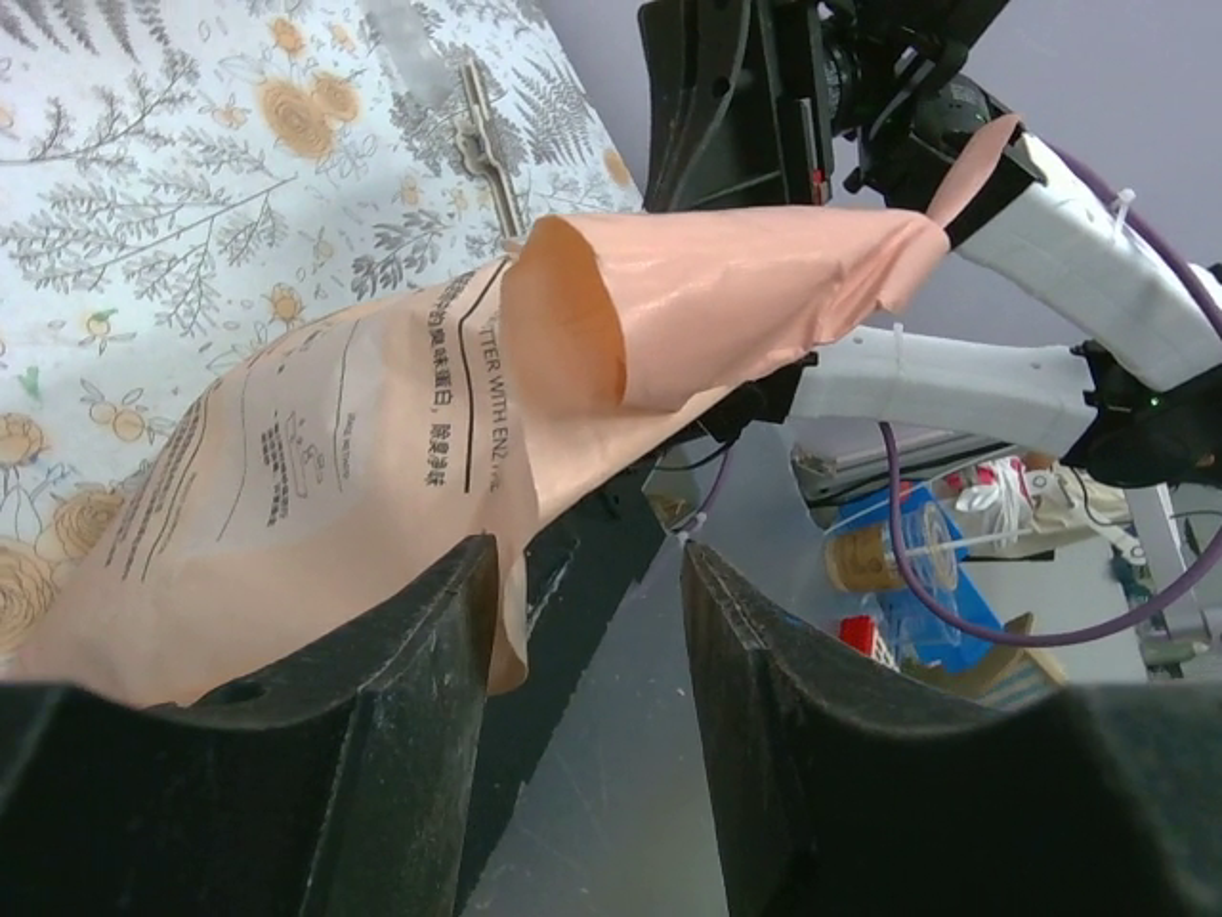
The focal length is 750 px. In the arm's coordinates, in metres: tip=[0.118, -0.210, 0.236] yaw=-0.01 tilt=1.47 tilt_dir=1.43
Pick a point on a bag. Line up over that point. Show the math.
Bag: pixel (327, 480)
Going straight down, the gripper lands at: (115, 705)
Offset right in the image ≈ -0.016 m (as if seen from straight overhead; perspective puts the point's pixel right of the landing spot)
Offset up in the image ≈ 0.037 m
Image right, in the arm's axes = (cos(yaw), sin(yaw)) = (cos(-0.01), sin(-0.01)) = (1.000, -0.010)
Image up, in the arm's axes = (-sin(yaw), cos(yaw)) = (0.010, 1.000)
Move = offset right · image right + offset up · image up = -0.016 · (1.000, -0.010) + 0.037 · (0.010, 1.000) = (-0.016, 0.037) m
New position = tip + move = (0.118, -0.210) + (-0.016, 0.037) = (0.102, -0.173) m
Distance to move = √((-0.016)² + 0.037²) = 0.040 m
Lined up before moving (within 0.02 m)? 0.040 ≥ 0.02, so no
